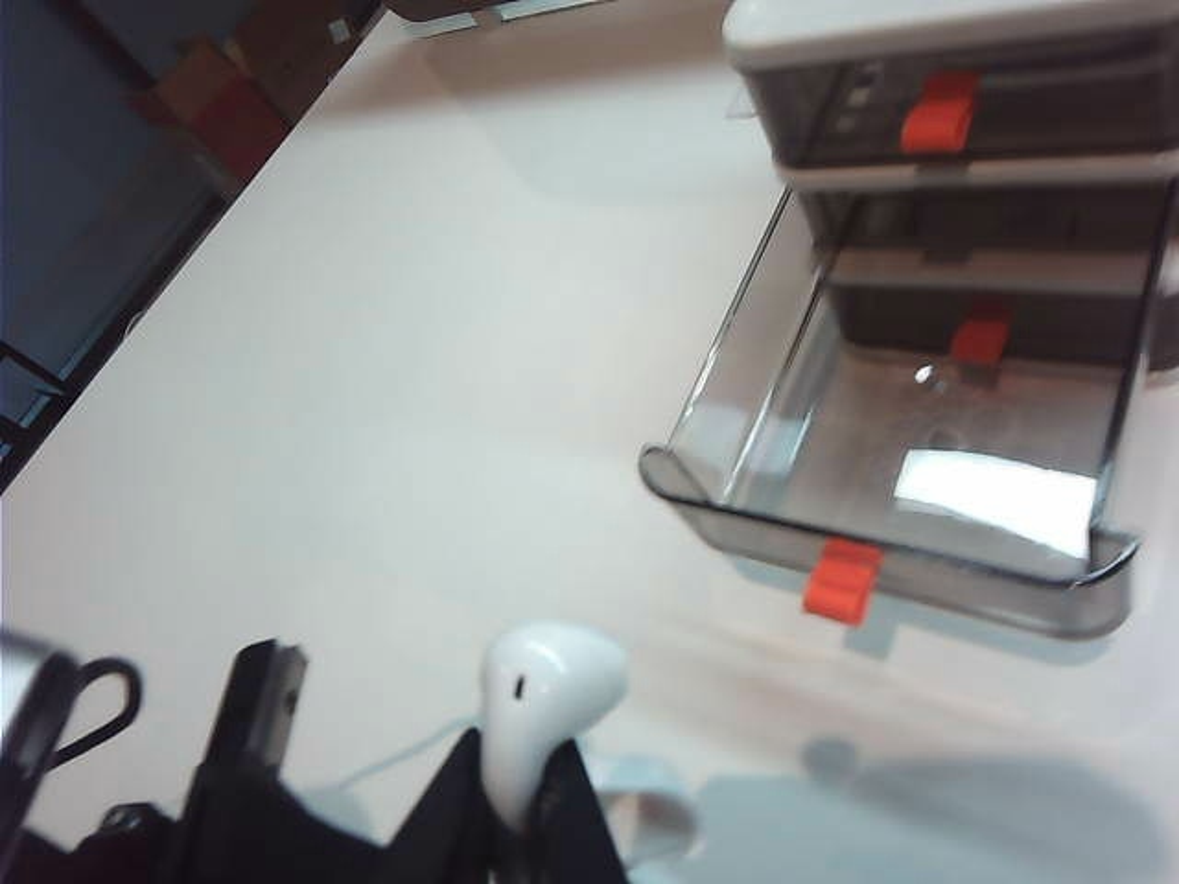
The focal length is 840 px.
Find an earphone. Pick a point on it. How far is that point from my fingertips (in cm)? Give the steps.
Where the fingertips would meet: at (521, 765), depth ≈ 9.6 cm
Earphone: at (555, 676), depth ≈ 9.2 cm
Forward = object depth − fingertip depth = 9.2 − 9.6 = -0.4 cm
Right of the fingertips ≈ 0.4 cm
Down from the fingertips ≈ -1.1 cm
Total distance = √(forward² + right² + down²) = √((-0.4)² + 0.4² + (-1.1)²) = 1.2 cm
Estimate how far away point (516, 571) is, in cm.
38.5
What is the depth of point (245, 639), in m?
0.443
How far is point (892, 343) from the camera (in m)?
0.347
